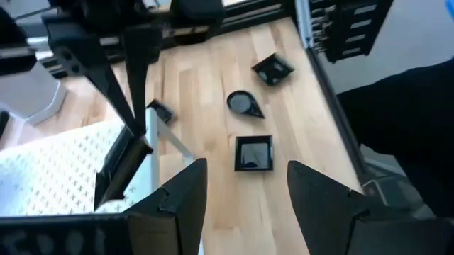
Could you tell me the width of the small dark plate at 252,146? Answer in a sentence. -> The width across the small dark plate at 252,146 works out to 6.2 cm.
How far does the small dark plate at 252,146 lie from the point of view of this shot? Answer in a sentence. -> The camera is separated from the small dark plate at 252,146 by 39.8 cm.
